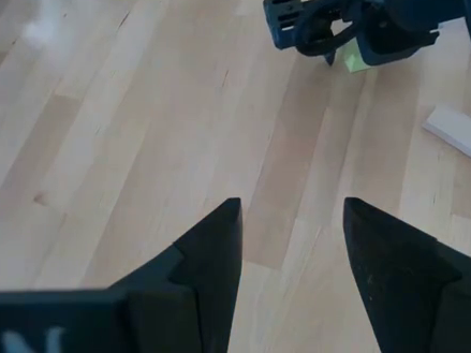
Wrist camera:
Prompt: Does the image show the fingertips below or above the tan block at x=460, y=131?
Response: Below.

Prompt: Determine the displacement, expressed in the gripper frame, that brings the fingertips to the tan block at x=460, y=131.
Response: Right: 18.8 cm / down: 4.1 cm / forward: 24.1 cm.

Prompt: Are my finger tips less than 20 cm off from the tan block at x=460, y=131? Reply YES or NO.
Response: NO.

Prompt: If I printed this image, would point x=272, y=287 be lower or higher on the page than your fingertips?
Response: Lower.

